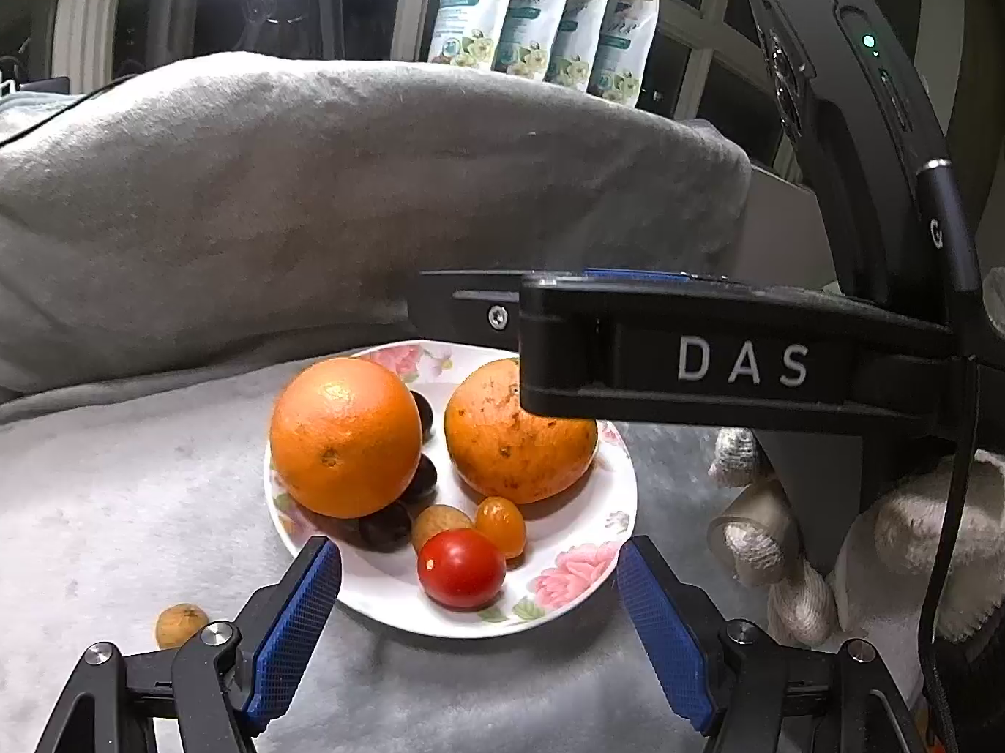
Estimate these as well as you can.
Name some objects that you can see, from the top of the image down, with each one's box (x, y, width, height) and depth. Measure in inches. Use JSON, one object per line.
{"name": "white floral plate", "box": [264, 340, 373, 298], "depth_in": 7.9}
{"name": "orange fruit", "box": [269, 357, 153, 161], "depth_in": 5.9}
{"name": "orange fruit", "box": [444, 358, 153, 146], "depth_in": 7.7}
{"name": "dark purple grape", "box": [400, 455, 38, 48], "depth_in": 8.4}
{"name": "orange cherry tomato", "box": [474, 496, 53, 64], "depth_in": 7.6}
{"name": "dark purple grape", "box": [358, 502, 53, 48], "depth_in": 7.5}
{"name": "red cherry tomato", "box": [417, 528, 88, 82], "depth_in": 6.0}

